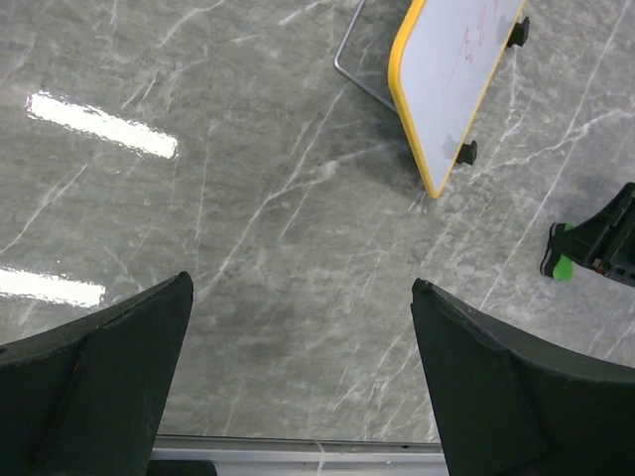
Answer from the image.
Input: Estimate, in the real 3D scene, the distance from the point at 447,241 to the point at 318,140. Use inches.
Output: 7.4 inches
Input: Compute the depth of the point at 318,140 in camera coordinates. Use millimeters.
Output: 358 millimeters
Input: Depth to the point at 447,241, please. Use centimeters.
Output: 43.2 centimeters
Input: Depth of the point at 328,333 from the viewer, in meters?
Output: 0.383 meters
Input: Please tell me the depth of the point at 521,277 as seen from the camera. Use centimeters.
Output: 48.6 centimeters
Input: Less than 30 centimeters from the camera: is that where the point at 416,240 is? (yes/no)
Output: no
